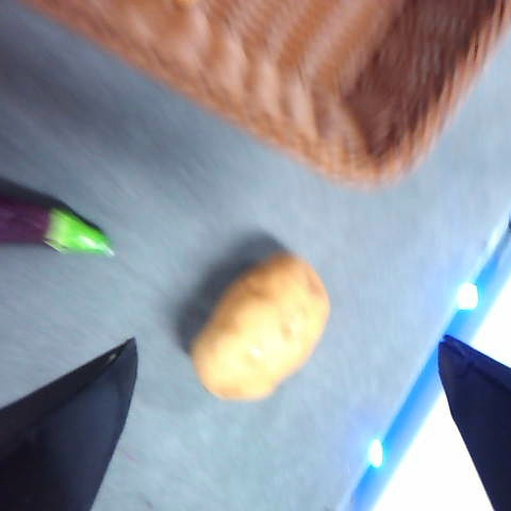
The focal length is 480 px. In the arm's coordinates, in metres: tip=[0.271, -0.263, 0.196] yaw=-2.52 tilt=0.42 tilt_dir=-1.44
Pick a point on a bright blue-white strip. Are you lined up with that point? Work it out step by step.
Bright blue-white strip: pixel (462, 320)
Where the gripper would land: (239, 306)
Gap right in the image ≈ 0.171 m
Gap up in the image ≈ -0.020 m
Image right, in the arm's axes = (cos(yaw), sin(yaw)) = (cos(-2.52), sin(-2.52)) = (-0.813, -0.582)
Image up, in the arm's axes = (-sin(yaw), cos(yaw)) = (0.582, -0.813)
Move = gap right × image right + gap up × image up = 0.171 × (-0.813, -0.582) + (-0.020) × (0.582, -0.813) = (-0.151, -0.083) m
New position = tip + move = (0.271, -0.263) + (-0.151, -0.083) = (0.120, -0.346) m
Length of the move = √((-0.151)² + (-0.083)²) = 0.172 m
Lined up (within 0.02 m)? 0.172 ≥ 0.02, so no
